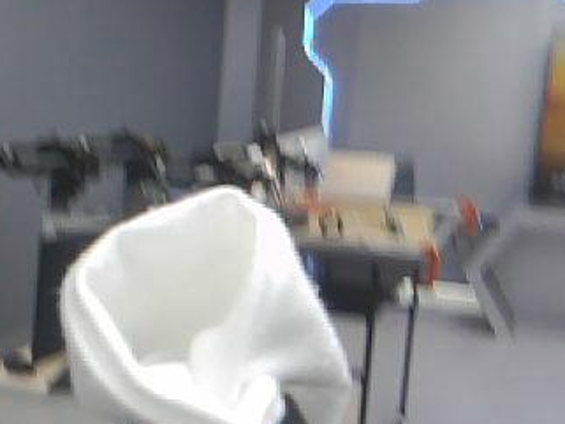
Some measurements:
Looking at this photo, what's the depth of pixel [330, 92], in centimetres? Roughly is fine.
approximately 534 cm
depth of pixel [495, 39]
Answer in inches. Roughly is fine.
approximately 198 in
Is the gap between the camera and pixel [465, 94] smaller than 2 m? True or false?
false
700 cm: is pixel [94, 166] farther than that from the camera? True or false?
false
